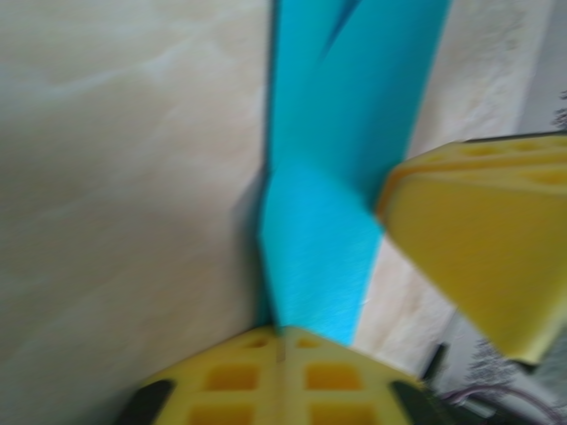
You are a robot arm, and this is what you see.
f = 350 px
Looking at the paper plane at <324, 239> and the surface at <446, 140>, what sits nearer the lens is the paper plane at <324, 239>.
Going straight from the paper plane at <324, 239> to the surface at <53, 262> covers 61 millimetres.
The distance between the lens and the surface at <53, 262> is 45 millimetres.
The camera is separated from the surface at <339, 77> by 79 millimetres.
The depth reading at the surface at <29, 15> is 37 millimetres.
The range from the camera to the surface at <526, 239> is 63 millimetres.
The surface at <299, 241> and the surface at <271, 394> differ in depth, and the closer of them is the surface at <271, 394>.
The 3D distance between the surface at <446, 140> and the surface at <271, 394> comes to 175 millimetres.
